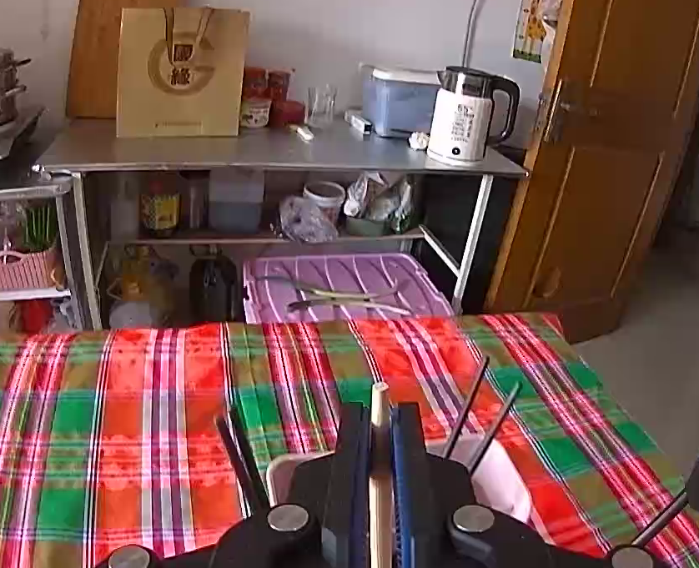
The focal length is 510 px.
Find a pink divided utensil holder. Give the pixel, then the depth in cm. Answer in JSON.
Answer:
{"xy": [507, 485], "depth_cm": 29.5}

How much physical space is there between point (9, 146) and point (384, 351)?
3.057ft

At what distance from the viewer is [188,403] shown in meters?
0.486

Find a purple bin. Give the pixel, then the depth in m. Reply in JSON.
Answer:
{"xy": [340, 285], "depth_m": 1.434}

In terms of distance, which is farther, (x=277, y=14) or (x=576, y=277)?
(x=576, y=277)

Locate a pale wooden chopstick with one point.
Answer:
[379,544]

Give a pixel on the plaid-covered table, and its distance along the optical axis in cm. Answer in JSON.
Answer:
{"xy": [73, 452], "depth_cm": 40.7}

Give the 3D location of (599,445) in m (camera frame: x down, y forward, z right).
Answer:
(0.179, 0.495, 0.272)

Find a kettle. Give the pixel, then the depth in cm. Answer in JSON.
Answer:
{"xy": [470, 114], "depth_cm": 116.8}

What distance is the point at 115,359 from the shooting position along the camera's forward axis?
0.517 metres

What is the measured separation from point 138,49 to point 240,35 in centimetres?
24.6

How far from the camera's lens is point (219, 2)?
4.140 ft

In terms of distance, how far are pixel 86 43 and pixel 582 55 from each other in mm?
1348

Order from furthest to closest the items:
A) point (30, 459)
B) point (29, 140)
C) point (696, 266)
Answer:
point (696, 266), point (29, 140), point (30, 459)

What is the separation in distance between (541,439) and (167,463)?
37.6 centimetres

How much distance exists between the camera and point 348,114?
1487 mm

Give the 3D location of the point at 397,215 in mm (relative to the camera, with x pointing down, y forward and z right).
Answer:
(-215, 1605, 150)

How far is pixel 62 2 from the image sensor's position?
111.3 cm

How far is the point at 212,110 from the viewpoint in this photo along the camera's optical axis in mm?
1179

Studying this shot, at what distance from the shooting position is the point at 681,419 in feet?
5.162

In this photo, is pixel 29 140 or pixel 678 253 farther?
pixel 678 253

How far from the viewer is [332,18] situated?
1375mm
